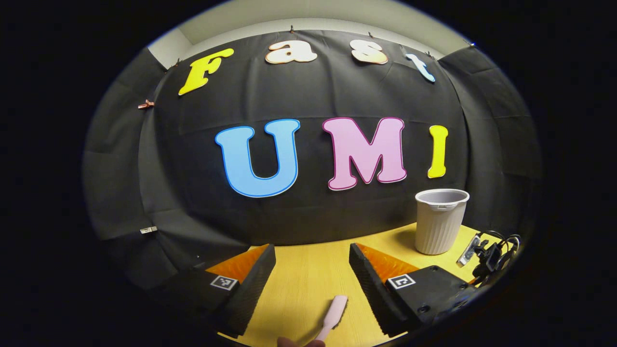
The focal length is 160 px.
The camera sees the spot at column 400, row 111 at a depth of 50.3 cm.
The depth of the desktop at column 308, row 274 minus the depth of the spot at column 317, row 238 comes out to -18.1 cm.
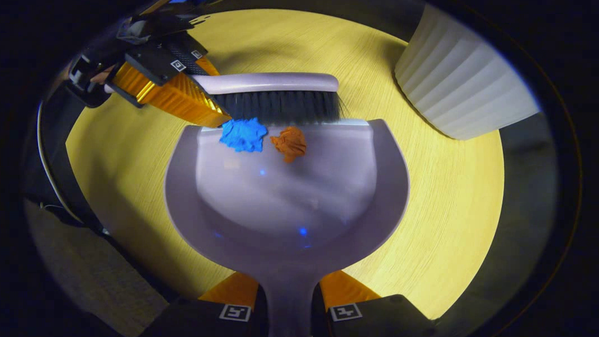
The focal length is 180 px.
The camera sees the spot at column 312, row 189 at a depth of 16.7 cm.
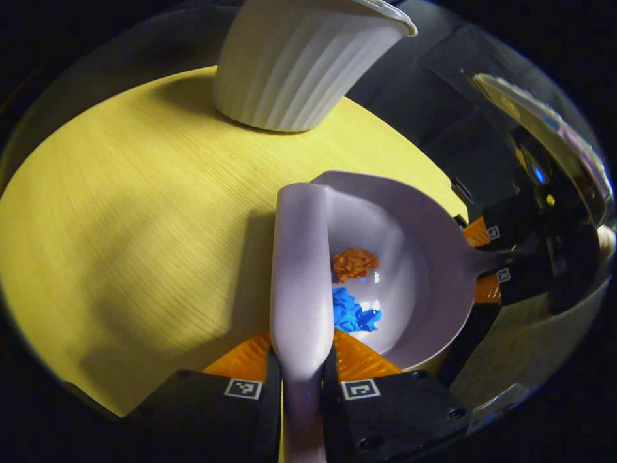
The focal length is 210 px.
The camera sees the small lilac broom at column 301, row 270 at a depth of 11.2 cm.
